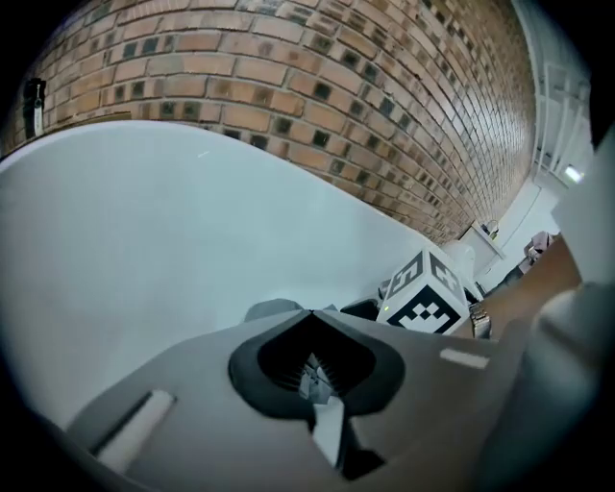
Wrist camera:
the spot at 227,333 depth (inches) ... 3
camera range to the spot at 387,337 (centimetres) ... 6
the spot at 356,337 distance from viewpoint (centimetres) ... 6
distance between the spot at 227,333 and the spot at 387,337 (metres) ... 0.09
